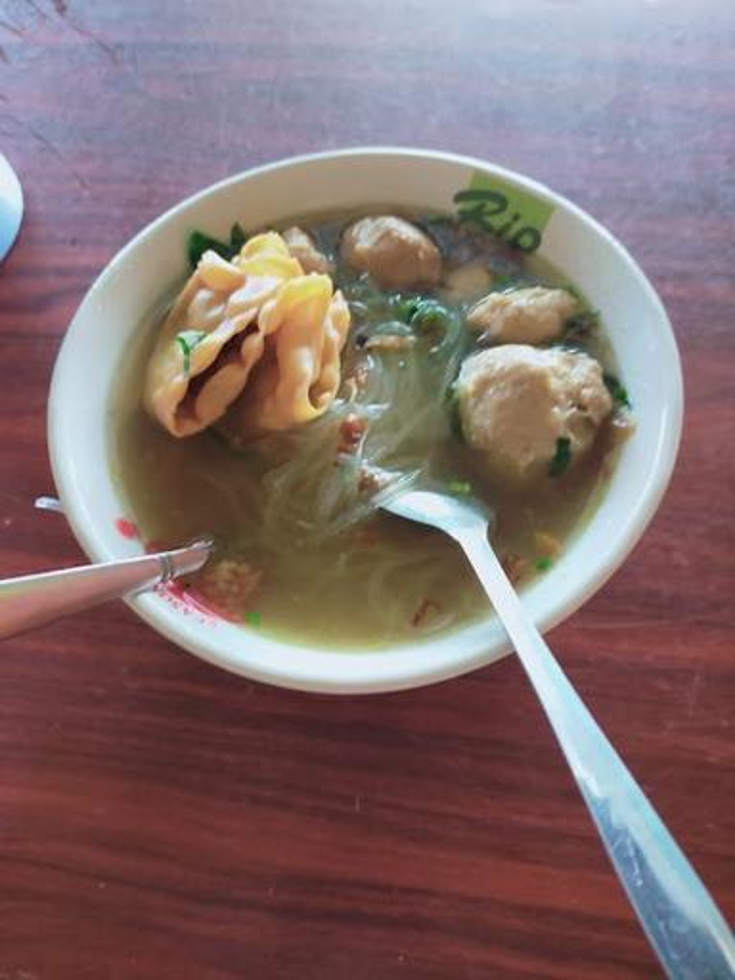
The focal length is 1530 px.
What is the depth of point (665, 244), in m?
0.50
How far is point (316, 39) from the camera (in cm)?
55.7
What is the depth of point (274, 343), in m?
0.46
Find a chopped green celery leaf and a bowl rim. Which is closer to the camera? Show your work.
Chopped green celery leaf: at (215, 244), depth ≈ 47.3 cm
Bowl rim: at (397, 668), depth ≈ 39.6 cm
Depths: 39.6 < 47.3
Closer: bowl rim
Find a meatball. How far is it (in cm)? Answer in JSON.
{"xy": [531, 406], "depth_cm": 43.6}
